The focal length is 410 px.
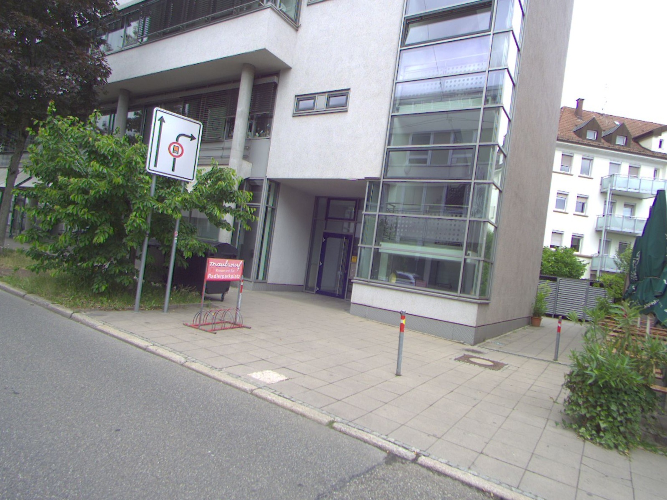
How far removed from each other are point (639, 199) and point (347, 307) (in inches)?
1305

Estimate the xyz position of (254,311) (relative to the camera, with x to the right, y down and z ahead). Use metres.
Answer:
(-1.89, 1.41, 9.92)

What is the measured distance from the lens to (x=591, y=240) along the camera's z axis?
109ft

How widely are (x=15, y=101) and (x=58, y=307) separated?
8305mm

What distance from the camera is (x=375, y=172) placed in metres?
11.3

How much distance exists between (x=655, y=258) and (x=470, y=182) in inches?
162

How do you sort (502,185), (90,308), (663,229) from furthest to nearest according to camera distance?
(502,185) → (663,229) → (90,308)

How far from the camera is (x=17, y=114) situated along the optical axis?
12889 mm

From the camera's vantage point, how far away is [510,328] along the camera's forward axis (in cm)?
1264

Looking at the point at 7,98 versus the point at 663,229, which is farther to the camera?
the point at 7,98

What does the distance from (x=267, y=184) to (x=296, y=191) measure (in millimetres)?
1478

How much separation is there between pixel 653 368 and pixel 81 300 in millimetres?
9096

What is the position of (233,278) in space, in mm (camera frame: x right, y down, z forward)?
(-1845, 518, 7700)

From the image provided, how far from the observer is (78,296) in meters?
8.23

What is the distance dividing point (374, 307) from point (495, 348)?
315cm

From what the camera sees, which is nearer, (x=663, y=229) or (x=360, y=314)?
(x=663, y=229)

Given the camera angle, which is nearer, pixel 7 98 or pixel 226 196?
pixel 226 196

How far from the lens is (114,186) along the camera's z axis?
7576 mm

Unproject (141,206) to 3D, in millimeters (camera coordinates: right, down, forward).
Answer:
(-3430, -739, 7522)

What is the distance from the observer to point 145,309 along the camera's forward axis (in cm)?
815

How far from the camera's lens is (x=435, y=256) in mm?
10496

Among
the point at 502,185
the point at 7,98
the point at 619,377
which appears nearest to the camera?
the point at 619,377

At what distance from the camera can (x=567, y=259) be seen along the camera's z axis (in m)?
27.2
